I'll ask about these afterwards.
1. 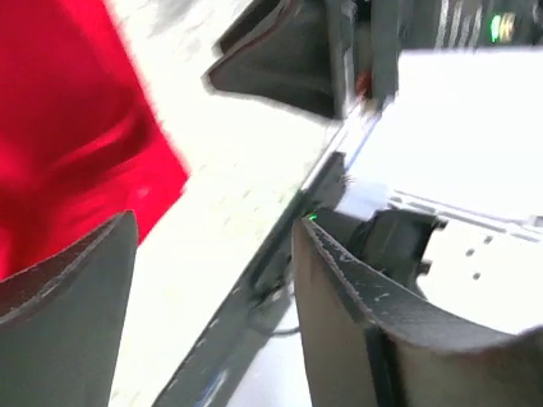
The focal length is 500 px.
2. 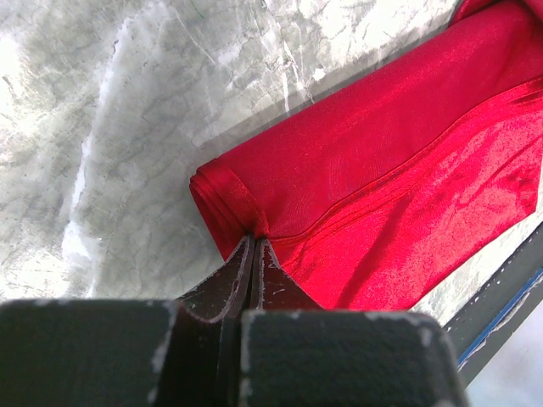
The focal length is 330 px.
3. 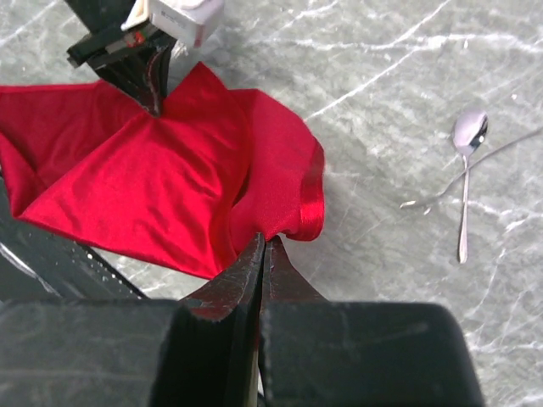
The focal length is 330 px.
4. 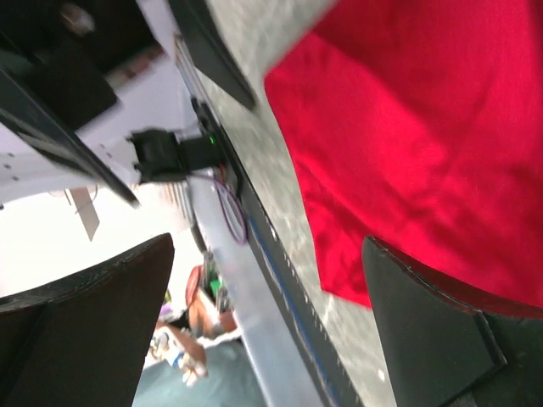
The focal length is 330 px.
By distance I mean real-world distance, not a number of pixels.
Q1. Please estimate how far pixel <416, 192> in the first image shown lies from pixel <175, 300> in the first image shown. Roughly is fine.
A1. 0.57 metres.

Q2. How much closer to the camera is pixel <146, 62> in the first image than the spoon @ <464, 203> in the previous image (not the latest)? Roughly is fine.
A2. 0.07 metres.

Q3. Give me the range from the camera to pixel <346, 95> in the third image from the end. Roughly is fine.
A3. 0.15 metres.

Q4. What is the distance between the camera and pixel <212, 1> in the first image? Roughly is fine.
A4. 0.33 metres.

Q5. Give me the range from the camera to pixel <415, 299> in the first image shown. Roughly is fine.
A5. 0.09 metres.

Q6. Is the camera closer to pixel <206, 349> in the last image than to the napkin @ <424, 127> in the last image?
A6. Nope.

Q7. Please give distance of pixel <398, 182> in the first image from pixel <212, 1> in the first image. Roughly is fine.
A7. 0.60 metres.

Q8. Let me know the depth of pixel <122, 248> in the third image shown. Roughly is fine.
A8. 0.37 metres.

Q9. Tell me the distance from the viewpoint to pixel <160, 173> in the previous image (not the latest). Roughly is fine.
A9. 0.38 metres.

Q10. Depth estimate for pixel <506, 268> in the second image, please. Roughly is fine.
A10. 0.31 metres.

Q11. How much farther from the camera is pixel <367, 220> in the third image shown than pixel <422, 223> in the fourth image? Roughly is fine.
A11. 0.16 metres.

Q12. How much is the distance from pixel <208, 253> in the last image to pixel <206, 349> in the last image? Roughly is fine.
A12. 0.34 metres.

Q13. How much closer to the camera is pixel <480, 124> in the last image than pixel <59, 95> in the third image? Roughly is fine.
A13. 0.23 metres.

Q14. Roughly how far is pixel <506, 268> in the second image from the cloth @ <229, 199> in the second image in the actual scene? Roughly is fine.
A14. 0.30 metres.

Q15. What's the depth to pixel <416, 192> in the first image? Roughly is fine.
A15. 0.86 metres.

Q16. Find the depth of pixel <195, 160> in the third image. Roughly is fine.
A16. 0.38 metres.

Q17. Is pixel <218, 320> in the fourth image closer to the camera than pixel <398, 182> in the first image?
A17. Nope.

